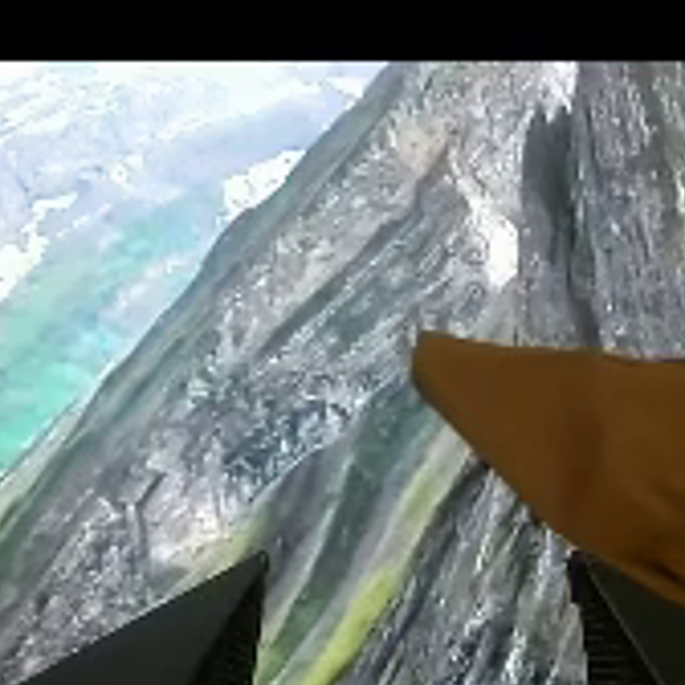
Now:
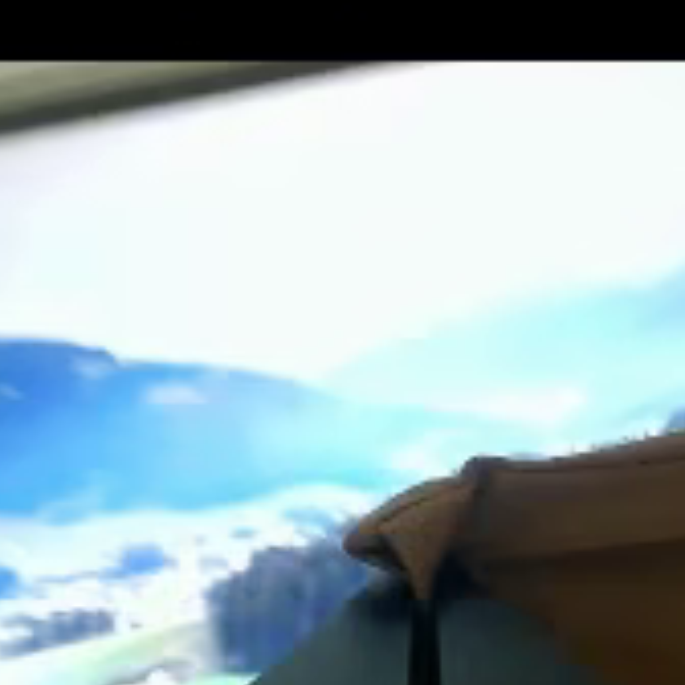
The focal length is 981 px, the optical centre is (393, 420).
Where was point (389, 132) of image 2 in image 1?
out of view
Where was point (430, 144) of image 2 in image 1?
out of view
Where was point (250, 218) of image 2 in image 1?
out of view
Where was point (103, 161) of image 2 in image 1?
out of view
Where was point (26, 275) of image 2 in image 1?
out of view
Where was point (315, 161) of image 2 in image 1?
out of view
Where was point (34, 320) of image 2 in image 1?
out of view
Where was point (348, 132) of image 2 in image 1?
out of view
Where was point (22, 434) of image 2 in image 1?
out of view
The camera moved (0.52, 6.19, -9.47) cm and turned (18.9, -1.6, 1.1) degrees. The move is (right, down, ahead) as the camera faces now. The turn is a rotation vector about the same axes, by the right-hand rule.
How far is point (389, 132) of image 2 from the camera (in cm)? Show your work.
Same point in image 1: out of view, so can't triangulate
Estimated depth ≈ 80.8 cm
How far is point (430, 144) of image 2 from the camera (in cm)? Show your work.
Same point in image 1: out of view, so can't triangulate
Estimated depth ≈ 79.1 cm
